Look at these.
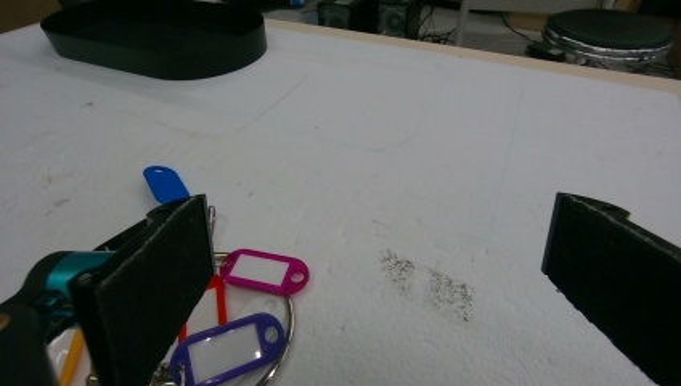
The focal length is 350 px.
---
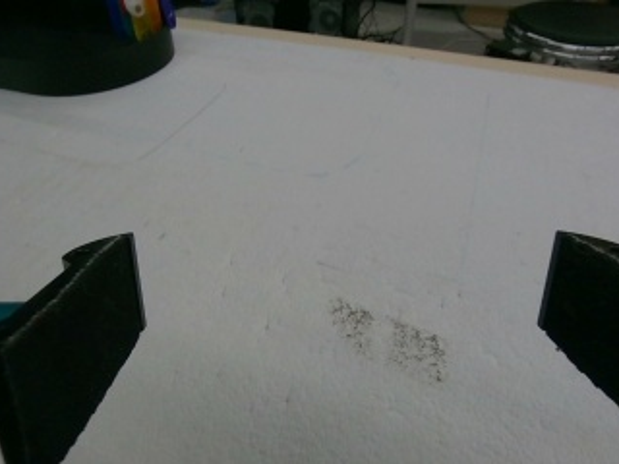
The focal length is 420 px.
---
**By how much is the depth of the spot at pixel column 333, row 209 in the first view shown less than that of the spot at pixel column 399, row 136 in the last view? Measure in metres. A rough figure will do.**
0.07 m

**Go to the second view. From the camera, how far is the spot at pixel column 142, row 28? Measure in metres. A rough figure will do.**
~0.37 m

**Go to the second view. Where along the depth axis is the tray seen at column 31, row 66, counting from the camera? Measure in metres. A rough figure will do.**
~0.32 m

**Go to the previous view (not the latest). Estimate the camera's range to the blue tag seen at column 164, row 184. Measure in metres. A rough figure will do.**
~0.23 m

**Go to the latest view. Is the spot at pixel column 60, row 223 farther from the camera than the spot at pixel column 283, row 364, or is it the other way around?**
the spot at pixel column 60, row 223

